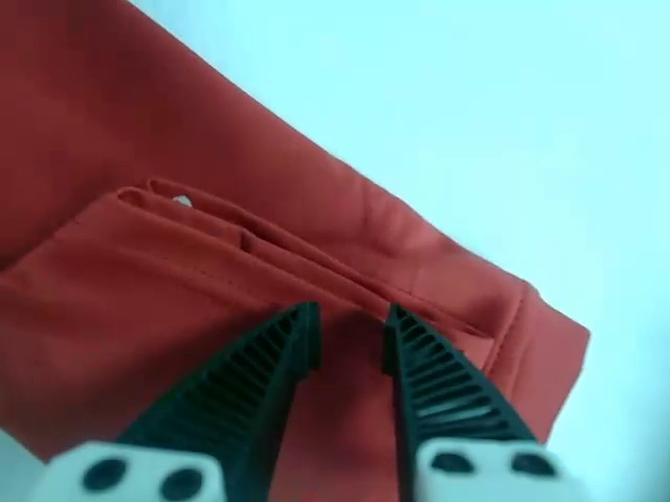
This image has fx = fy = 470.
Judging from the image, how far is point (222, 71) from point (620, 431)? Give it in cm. 17.2 cm
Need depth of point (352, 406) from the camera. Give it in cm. 13.3 cm
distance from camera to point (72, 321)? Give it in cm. 12.3 cm
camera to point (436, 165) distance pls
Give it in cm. 15.5 cm
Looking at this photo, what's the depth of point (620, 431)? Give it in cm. 15.4 cm
